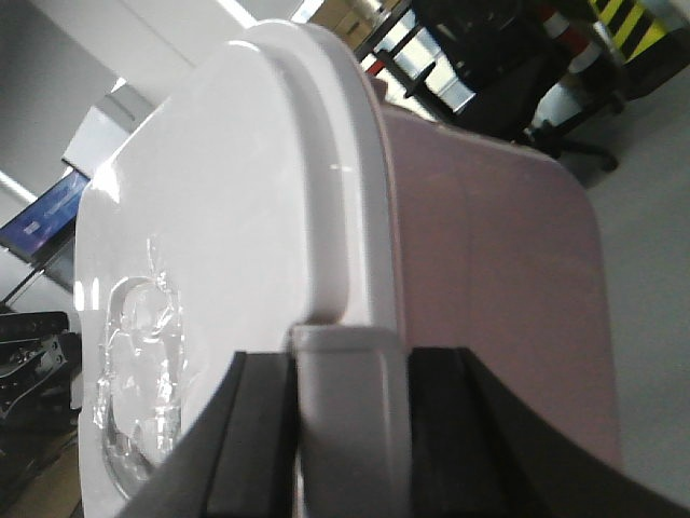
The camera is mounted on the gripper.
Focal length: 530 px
Say the depth of the spot at pixel (637, 199). Use centimetres.
=> It's 162.9 cm away.
Say the depth of the spot at pixel (305, 280). Use centimetres.
=> It's 10.7 cm away.
Say the depth of the spot at pixel (266, 489). Use centimetres.
=> It's 7.1 cm away.
Say the depth of the spot at pixel (291, 381). Use centimetres.
=> It's 9.6 cm away.
Say the depth of the spot at pixel (497, 328). Use centimetres.
=> It's 14.4 cm away.
Say the depth of the spot at pixel (343, 72). Use centimetres.
=> It's 12.5 cm away.
